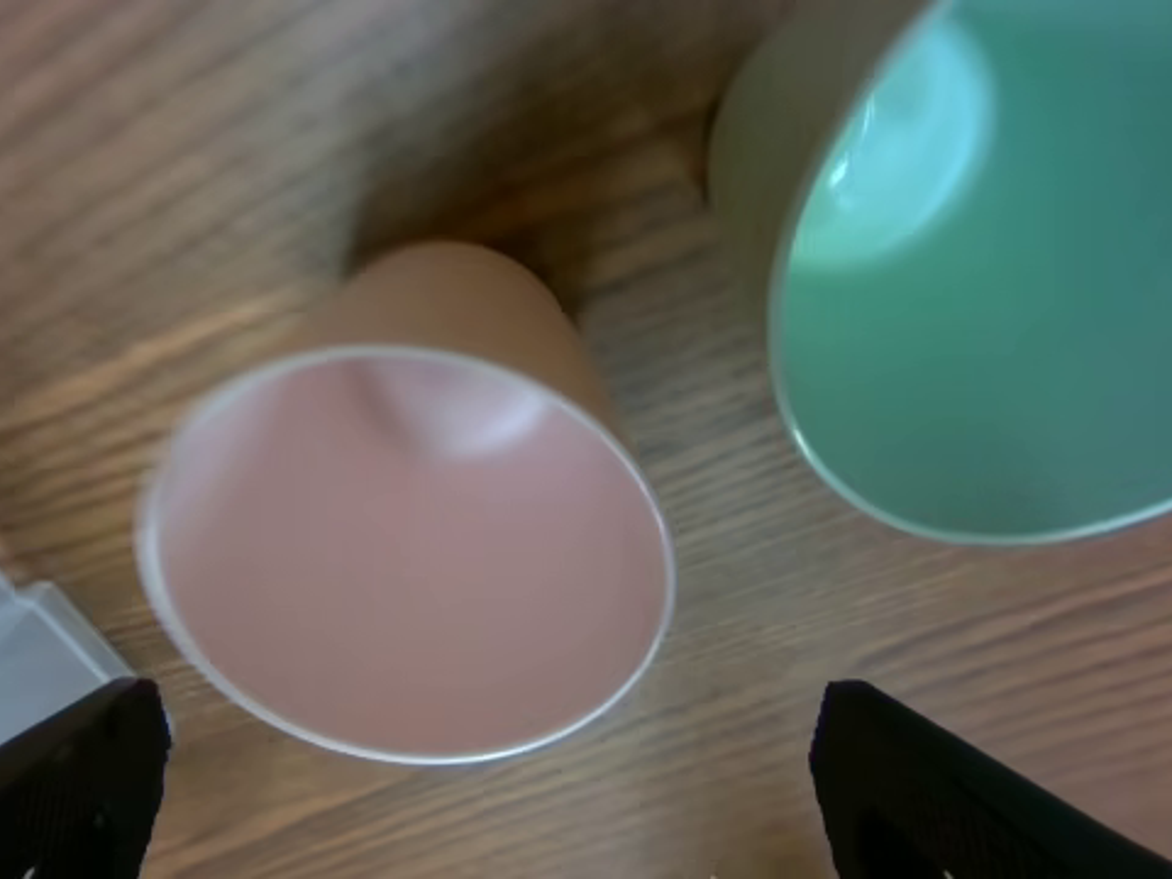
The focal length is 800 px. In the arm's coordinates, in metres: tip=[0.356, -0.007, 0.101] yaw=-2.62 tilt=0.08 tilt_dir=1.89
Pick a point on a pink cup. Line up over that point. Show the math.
Pink cup: at (394, 638)
Going straight down, the gripper lands at: (486, 367)
Gap right in the picture ≈ -0.016 m
Gap up in the picture ≈ -0.029 m
Picture right, in the arm's axes = (cos(yaw), sin(yaw)) = (cos(-2.62), sin(-2.62)) = (-0.867, -0.498)
Picture up, in the arm's axes = (-sin(yaw), cos(yaw)) = (0.498, -0.867)
Move = gap right * picture right + gap up * picture up = -0.016 * (-0.867, -0.498) + (-0.029) * (0.498, -0.867) = (-0.001, 0.033) m
Target = tip + move = (0.356, -0.007) + (-0.001, 0.033) = (0.355, 0.026) m
Length of the move = sqrt((-0.001)^2 + 0.033^2) = 0.033 m
Lined up before the move (within 0.02 m)? 0.033 >= 0.02, so no
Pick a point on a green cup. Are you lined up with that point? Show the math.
Green cup: at (990, 155)
Going straight down, the gripper lands at: (486, 367)
Gap right in the picture ≈ 0.100 m
Gap up in the picture ≈ 0.050 m
Picture right, in the arm's axes = (cos(yaw), sin(yaw)) = (cos(-2.62), sin(-2.62)) = (-0.867, -0.498)
Picture up, in the arm's axes = (-sin(yaw), cos(yaw)) = (0.498, -0.867)
Move = gap right * picture right + gap up * picture up = 0.100 * (-0.867, -0.498) + 0.050 * (0.498, -0.867) = (-0.062, -0.093) m
Target = tip + move = (0.356, -0.007) + (-0.062, -0.093) = (0.294, -0.100) m
Length of the move = sqrt((-0.062)^2 + (-0.093)^2) = 0.112 m
Lined up (within 0.02 m)? 0.112 >= 0.02, so no
